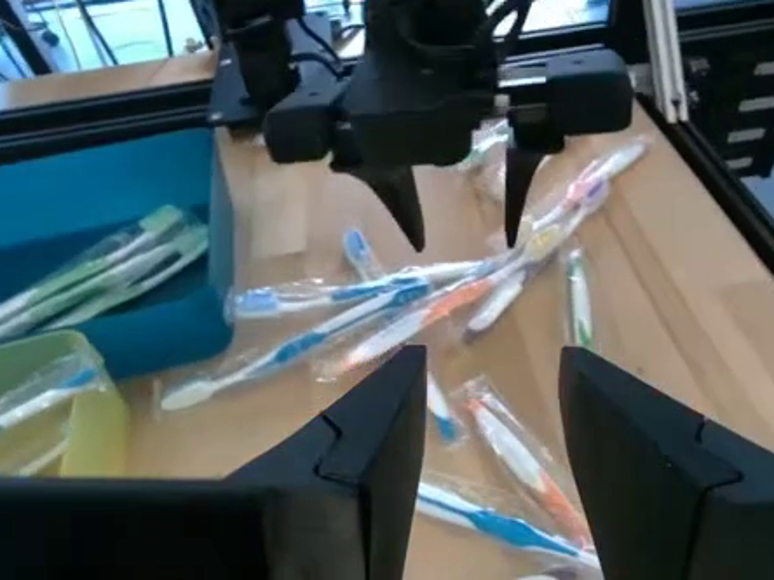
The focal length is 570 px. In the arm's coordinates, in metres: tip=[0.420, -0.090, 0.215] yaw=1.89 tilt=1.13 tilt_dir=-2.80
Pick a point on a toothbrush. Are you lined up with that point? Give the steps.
Toothbrush: pixel (199, 389)
Spot straight below the gripper: below the picture
Error right in the picture ~ -0.177 m
Error up in the picture ~ 0.140 m
Picture right, in the arm's axes = (cos(yaw), sin(yaw)) = (cos(1.89), sin(1.89)) = (-0.314, 0.949)
Picture up, in the arm's axes = (-sin(yaw), cos(yaw)) = (-0.949, -0.314)
Move = error right * picture right + error up * picture up = -0.177 * (-0.314, 0.949) + 0.140 * (-0.949, -0.314) = (-0.077, -0.212) m
Target = tip + move = (0.420, -0.090) + (-0.077, -0.212) = (0.343, -0.302) m
Length of the move = sqrt((-0.077)**2 + (-0.212)**2) = 0.226 m
Lined up (within 0.02 m)? 0.226 >= 0.02, so no
